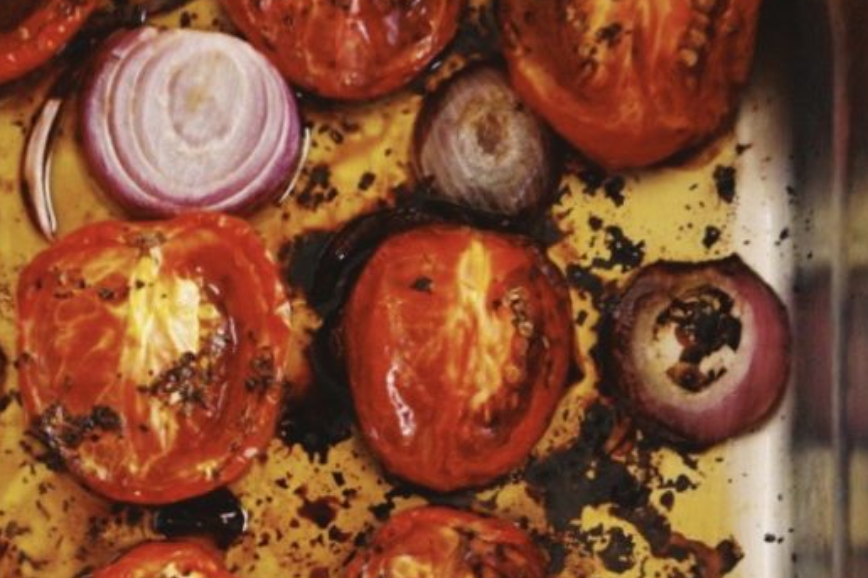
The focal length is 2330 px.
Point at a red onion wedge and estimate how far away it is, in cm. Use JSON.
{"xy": [187, 122], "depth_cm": 48.4}
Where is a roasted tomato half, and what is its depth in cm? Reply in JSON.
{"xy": [636, 14], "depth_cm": 47.8}
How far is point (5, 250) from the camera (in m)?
0.494
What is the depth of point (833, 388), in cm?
49.0
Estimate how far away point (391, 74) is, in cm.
48.6
